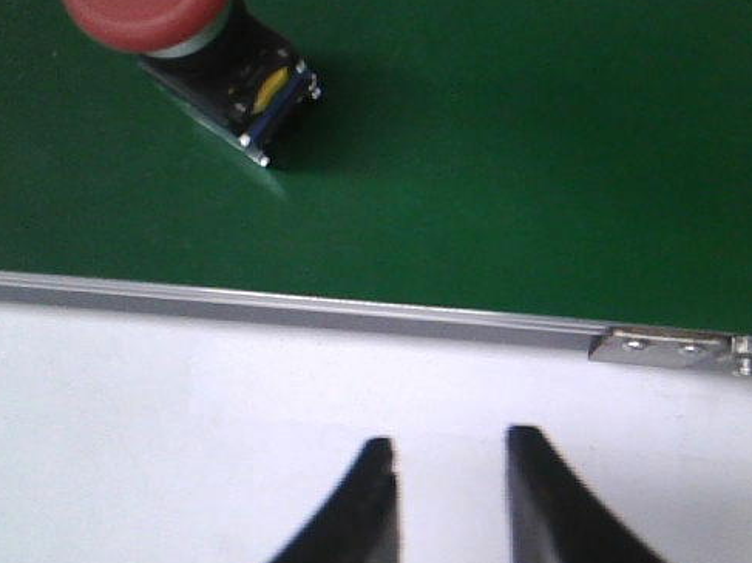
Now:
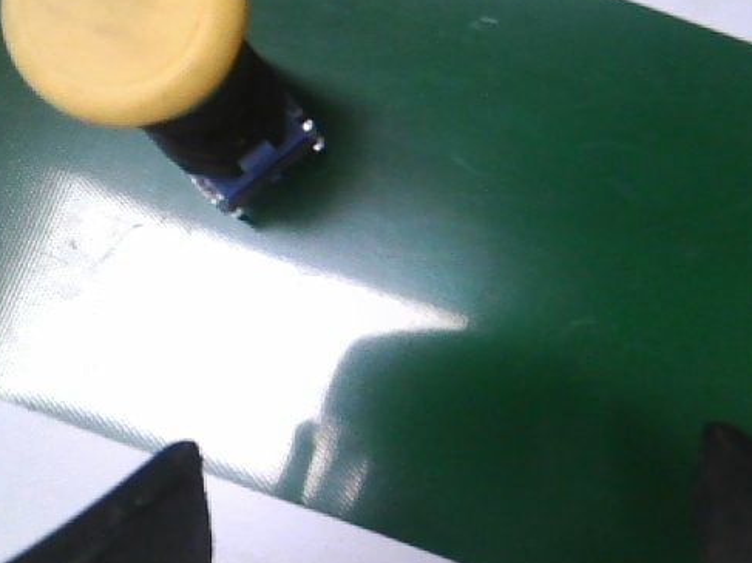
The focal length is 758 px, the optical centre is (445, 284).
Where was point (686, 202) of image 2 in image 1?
out of view
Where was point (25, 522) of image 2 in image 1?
[104, 441]
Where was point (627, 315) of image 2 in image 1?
[534, 87]
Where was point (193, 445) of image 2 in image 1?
on the gripper
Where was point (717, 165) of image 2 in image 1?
out of view
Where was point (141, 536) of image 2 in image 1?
on the gripper
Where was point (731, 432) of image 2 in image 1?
on the gripper
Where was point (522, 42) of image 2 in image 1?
out of view
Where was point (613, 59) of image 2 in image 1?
out of view
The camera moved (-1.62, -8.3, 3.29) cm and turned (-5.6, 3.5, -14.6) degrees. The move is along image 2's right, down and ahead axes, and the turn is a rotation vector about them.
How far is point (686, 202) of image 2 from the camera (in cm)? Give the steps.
Match in image 1: out of view, so can't triangulate
Depth ~ 19.7 cm
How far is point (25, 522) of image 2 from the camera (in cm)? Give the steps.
Match in image 1: (104, 441)
Lens distortion: small
Corrected for the turn = (104, 441) rotated by (5.6, -3.5, 14.6) degrees = (31, 271)
Shift in y = 271 - 522 = -251 px
Pixels from centre = 271 - 284 = -13 px
Depth = (focal length * move down - pixels from centre * move ahead) / shift = (758 * (-8.3) - (-13) * 3.29) / (-251) = (-6291.4 - (-42.77)) / (-251) = -6248.63 / (-251) = 24.9 cm
